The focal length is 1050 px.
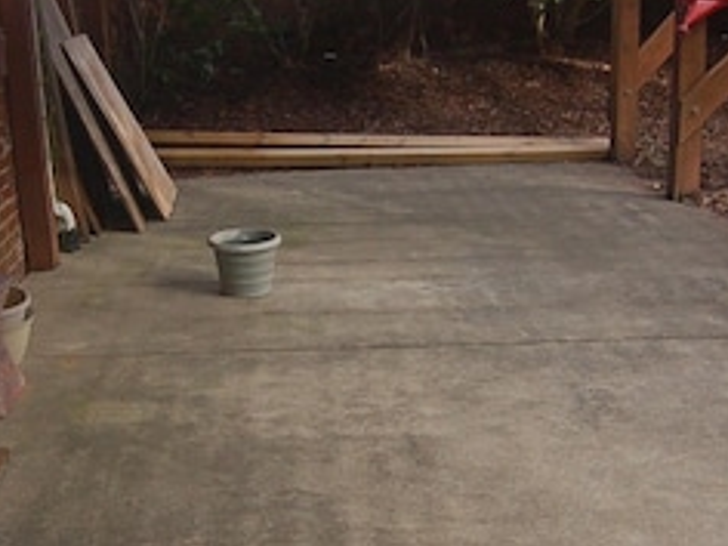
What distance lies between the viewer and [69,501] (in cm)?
293

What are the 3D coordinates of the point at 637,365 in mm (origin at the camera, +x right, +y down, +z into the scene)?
(964, 325, 3881)

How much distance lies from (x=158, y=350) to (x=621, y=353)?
5.74 ft

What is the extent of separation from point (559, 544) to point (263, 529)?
757 mm

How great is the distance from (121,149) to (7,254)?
1.38 m

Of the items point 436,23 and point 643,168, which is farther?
point 436,23

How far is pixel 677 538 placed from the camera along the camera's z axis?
277cm

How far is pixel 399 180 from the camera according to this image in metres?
7.32

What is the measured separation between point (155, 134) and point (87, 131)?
7.47ft

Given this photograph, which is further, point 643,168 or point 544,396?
point 643,168

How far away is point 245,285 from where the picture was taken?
15.3 feet

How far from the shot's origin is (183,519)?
9.29 ft

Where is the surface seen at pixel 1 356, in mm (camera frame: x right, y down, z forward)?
(-1244, 284, 3513)

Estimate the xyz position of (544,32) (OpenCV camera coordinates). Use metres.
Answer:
(1.68, -2.28, 9.99)

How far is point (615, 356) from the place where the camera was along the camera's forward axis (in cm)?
397

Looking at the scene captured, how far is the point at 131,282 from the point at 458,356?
179cm

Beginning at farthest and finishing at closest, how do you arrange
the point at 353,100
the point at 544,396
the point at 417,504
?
the point at 353,100, the point at 544,396, the point at 417,504

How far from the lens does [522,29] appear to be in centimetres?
1004

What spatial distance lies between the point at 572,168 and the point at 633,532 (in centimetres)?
498

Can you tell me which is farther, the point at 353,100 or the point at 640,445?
the point at 353,100

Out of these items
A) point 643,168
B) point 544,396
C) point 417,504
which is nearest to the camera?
point 417,504

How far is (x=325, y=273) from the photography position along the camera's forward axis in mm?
5071

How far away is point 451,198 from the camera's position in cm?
667
